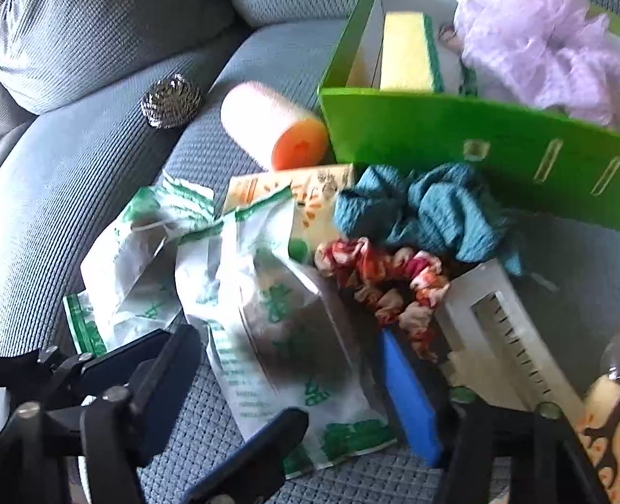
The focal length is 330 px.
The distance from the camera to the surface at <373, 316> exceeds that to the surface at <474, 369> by 0.04 m.
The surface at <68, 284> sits 0.22 m from the camera.
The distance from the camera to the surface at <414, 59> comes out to 0.13 m.
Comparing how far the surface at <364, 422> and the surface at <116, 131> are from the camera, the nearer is the surface at <364, 422>.
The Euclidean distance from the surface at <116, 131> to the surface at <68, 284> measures 0.17 m.
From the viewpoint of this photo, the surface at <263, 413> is 0.12 m away.
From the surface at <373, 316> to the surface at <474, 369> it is 0.05 m.
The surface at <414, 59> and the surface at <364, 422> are 0.16 m apart.
